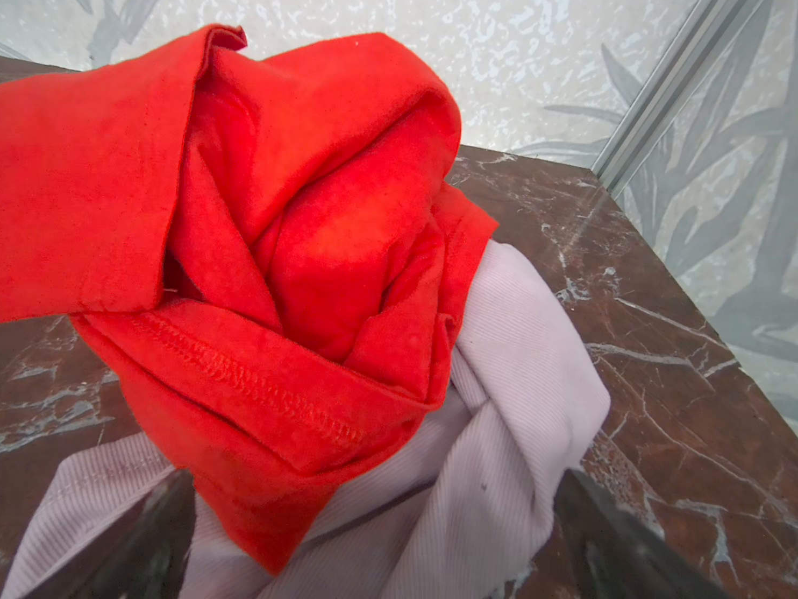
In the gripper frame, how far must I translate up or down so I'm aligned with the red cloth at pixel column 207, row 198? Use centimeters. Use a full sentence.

The gripper's vertical error to the red cloth at pixel column 207, row 198, expressed in its own frame, is 5.4 cm up.

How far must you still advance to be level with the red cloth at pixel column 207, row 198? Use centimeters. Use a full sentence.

The remaining forward travel before the fingers are even with the red cloth at pixel column 207, row 198 is 6.1 cm.

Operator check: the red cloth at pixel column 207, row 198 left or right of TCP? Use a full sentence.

Compared with the jaws, the red cloth at pixel column 207, row 198 is off to the left.

